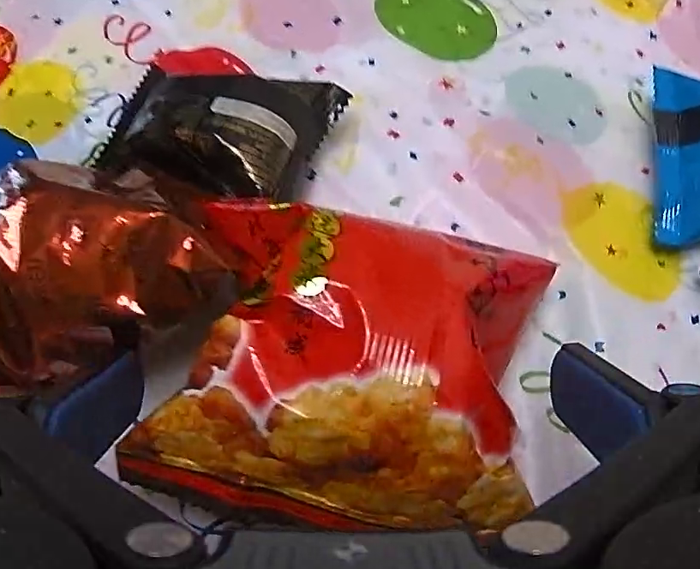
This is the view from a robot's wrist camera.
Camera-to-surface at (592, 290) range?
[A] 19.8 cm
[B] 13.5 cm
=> [A] 19.8 cm
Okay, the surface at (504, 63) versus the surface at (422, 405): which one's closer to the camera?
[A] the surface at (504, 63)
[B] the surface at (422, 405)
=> [B] the surface at (422, 405)
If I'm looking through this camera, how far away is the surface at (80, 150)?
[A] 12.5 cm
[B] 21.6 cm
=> [B] 21.6 cm
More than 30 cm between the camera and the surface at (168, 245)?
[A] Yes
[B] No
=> [B] No
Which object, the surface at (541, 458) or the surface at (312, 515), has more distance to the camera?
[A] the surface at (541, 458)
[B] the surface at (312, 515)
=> [A] the surface at (541, 458)
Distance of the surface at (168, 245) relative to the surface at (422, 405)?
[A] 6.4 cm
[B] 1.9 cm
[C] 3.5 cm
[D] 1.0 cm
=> [A] 6.4 cm
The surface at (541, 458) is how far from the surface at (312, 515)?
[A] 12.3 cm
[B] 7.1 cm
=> [B] 7.1 cm
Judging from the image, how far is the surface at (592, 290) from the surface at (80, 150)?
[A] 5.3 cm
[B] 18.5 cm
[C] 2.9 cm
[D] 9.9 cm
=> [B] 18.5 cm
